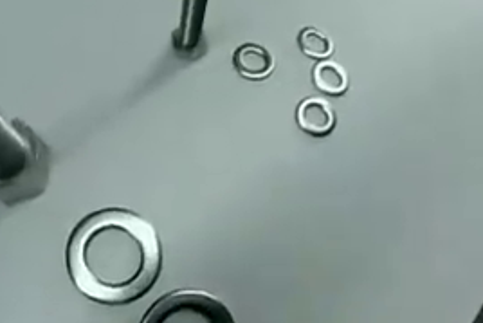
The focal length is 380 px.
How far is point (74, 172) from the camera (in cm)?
14.6
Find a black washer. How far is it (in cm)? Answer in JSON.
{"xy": [197, 300], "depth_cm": 13.8}
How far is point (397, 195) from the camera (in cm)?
15.9
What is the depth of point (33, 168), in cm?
13.4
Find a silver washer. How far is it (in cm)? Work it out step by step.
Location: (105, 291)
Edges: (98, 211), (128, 300)
Span in pixels = √((128 - 98)² + (300 - 211)²) = 94 px
True span ≈ 3.6 cm
Depth = focal length · true span / span in pixels = 380 · 3.6 / 94 = 14.6 cm
